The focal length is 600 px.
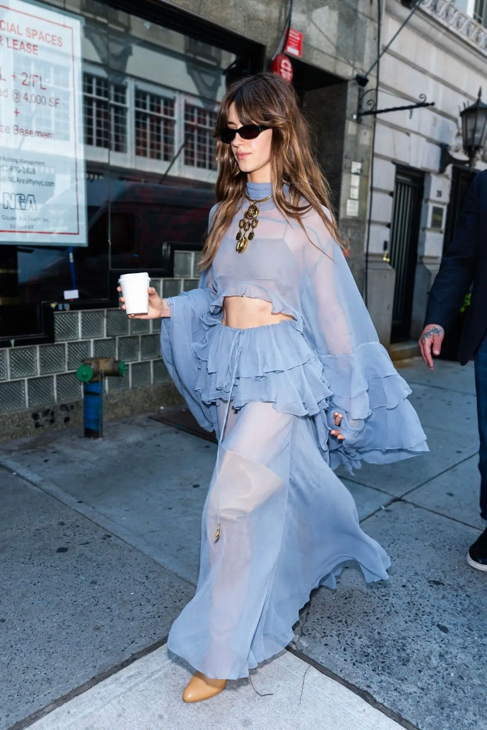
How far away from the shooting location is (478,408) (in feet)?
10.1

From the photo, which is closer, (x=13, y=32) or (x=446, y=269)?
(x=446, y=269)

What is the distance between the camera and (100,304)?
511 centimetres

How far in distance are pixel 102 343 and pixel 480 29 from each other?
890 cm

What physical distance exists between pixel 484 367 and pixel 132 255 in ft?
11.2

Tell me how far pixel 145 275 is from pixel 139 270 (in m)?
3.32

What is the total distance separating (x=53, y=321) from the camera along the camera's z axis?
477 centimetres

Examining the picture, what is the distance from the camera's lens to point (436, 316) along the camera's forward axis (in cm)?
310

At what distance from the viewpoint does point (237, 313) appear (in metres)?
2.33

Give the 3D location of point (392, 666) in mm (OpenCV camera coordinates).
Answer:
(583, 1178, 2340)

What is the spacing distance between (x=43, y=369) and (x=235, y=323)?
9.54 feet

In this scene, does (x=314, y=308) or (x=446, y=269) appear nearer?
(x=314, y=308)

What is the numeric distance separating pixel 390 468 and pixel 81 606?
264cm

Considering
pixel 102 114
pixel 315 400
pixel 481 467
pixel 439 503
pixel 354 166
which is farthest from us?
pixel 354 166

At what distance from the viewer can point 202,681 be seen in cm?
211

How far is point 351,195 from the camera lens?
304 inches

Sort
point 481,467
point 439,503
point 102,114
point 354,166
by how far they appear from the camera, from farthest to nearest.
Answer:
point 354,166 → point 102,114 → point 439,503 → point 481,467

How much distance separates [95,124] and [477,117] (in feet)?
21.4

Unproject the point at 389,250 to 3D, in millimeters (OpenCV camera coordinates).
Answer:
(2225, -1754, 9172)

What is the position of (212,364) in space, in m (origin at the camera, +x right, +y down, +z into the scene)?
(-0.12, 0.00, 2.34)

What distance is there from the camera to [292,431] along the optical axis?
226cm

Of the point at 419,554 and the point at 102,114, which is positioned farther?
the point at 102,114

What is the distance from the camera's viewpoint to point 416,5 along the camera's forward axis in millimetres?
7938
